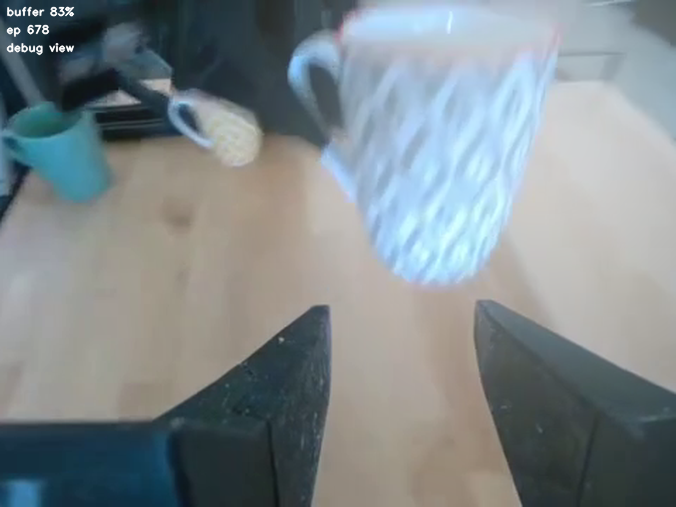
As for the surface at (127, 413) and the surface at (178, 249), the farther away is the surface at (178, 249).
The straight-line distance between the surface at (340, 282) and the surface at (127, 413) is 9.1 inches.
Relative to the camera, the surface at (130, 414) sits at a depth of 15.7 inches.
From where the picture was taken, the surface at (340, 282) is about 19.4 inches away.
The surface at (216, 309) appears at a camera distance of 18.6 inches.
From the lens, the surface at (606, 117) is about 17.1 inches away.
